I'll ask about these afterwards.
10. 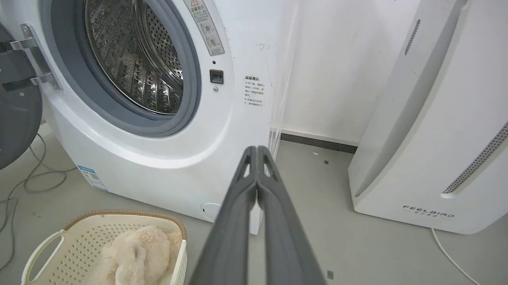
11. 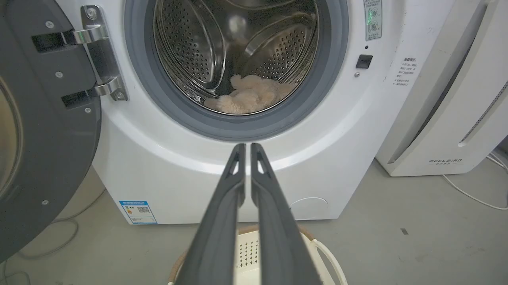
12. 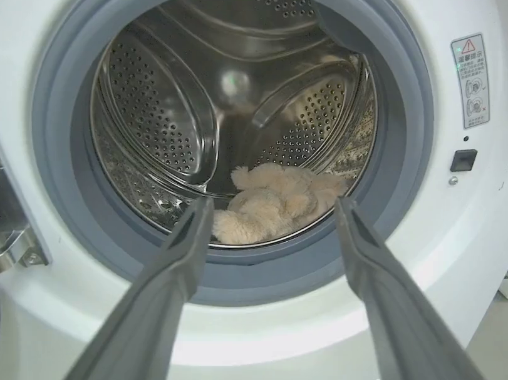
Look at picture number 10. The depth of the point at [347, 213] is 66.6 cm.
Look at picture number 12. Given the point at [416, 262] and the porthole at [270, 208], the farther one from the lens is the porthole at [270, 208].
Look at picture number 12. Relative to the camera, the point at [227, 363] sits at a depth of 37.4 cm.
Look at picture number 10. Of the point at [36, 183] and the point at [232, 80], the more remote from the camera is the point at [36, 183].
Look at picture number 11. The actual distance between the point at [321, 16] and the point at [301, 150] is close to 25.1 cm.
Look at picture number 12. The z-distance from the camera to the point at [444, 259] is 32.5 cm.
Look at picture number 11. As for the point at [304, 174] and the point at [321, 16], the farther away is the point at [304, 174].
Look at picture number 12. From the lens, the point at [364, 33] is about 21.7 cm away.
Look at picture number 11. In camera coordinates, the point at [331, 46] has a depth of 30.0 cm.
